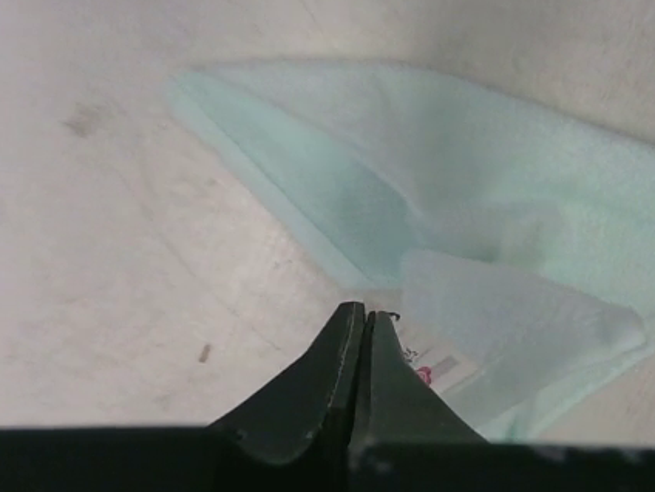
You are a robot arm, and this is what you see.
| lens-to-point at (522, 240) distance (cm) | 29.9 |
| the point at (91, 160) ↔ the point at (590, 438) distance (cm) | 29.9 |
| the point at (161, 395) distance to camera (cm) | 33.2 |
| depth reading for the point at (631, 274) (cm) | 29.8 |
